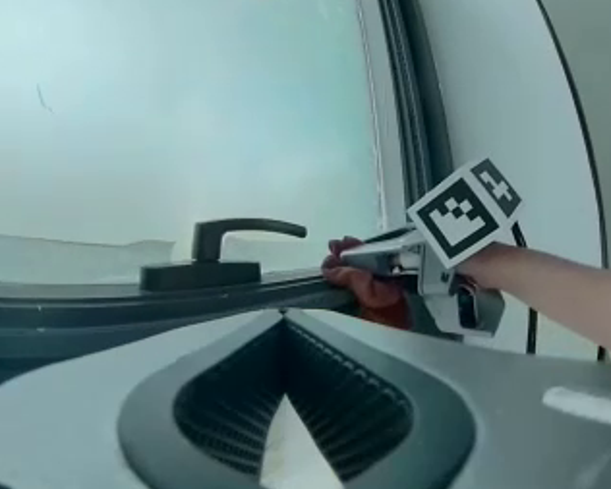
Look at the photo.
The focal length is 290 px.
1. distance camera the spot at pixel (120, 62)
214mm.
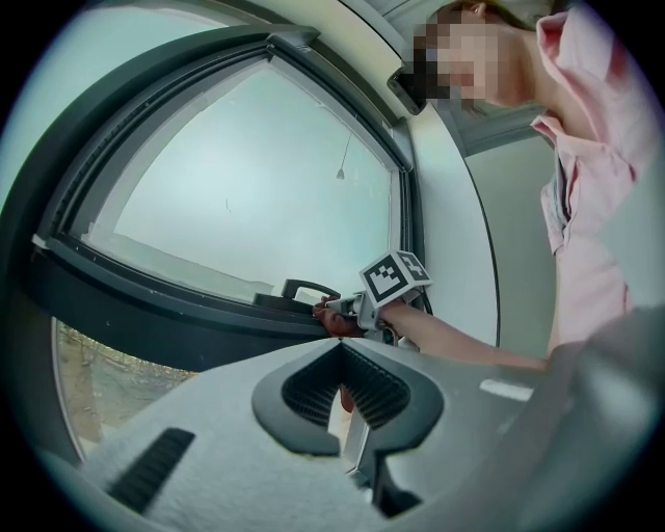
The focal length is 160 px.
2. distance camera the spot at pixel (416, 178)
694mm.
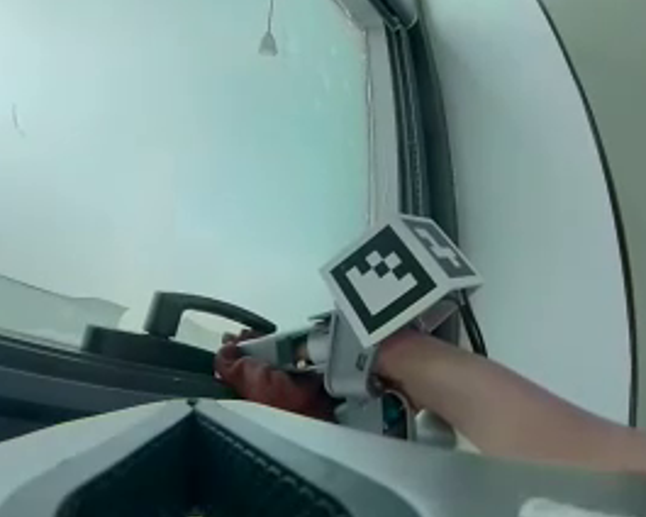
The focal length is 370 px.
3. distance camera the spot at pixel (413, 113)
685mm.
